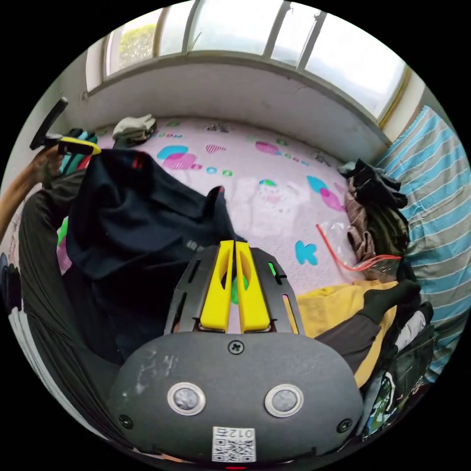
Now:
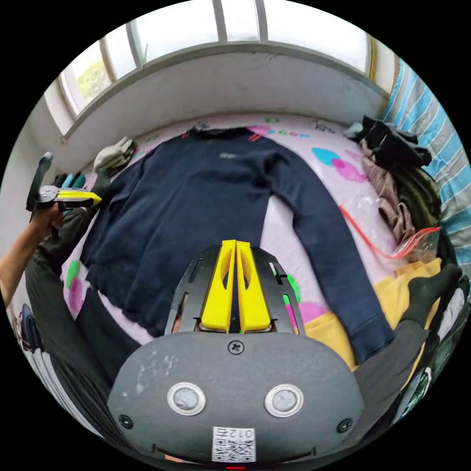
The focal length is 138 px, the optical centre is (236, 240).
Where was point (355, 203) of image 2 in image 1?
[330, 225]
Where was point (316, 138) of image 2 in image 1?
[313, 167]
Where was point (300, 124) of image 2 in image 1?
[302, 150]
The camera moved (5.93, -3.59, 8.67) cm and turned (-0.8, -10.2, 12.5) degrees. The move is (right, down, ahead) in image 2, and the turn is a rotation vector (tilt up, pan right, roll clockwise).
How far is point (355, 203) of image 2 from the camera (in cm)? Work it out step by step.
In image 1: (330, 225)
Lens distortion: too large to triangulate
Estimated depth ≈ 35.1 cm
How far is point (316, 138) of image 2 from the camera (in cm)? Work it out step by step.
In image 1: (313, 167)
Lens distortion: too large to triangulate
Estimated depth ≈ 53.1 cm
